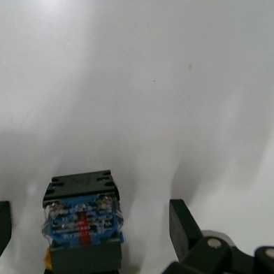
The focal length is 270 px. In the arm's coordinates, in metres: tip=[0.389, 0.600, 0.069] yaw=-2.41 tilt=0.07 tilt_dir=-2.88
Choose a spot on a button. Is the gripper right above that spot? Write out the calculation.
Button: at (83, 221)
Where the gripper would land: (89, 205)
Offset right in the image ~ -0.002 m
Offset up in the image ~ 0.013 m, ignoring height (the point only appears below the landing spot because of the viewpoint)
Image right, in the arm's axes = (cos(yaw), sin(yaw)) = (cos(-2.41), sin(-2.41)) = (-0.744, -0.668)
Image up, in the arm's axes = (-sin(yaw), cos(yaw)) = (0.668, -0.744)
Move = offset right * image right + offset up * image up = -0.002 * (-0.744, -0.668) + 0.013 * (0.668, -0.744) = (0.010, -0.008) m
Goal = tip + move = (0.389, 0.600) + (0.010, -0.008) = (0.399, 0.592) m
Distance to move = sqrt(0.010**2 + (-0.008)**2) = 0.013 m
Lined up (within 0.02 m)? 0.013 < 0.02, so yes
